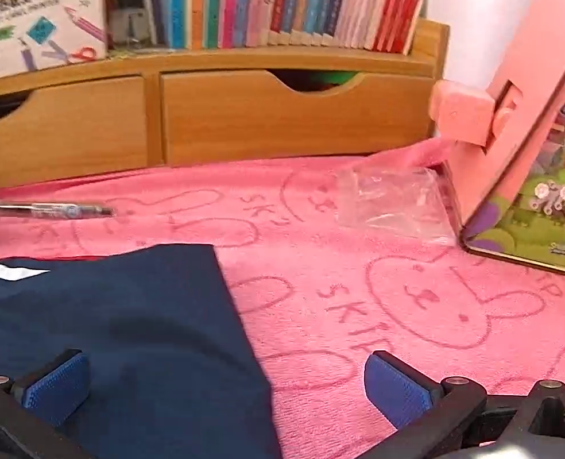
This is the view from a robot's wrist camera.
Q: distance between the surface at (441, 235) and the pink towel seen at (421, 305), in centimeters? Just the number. 6.2
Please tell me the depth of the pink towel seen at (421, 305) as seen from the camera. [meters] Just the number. 0.212
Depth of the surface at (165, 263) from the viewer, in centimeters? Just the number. 18.4
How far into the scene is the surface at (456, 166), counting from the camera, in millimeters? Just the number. 300
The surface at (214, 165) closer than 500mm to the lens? yes
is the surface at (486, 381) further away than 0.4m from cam no
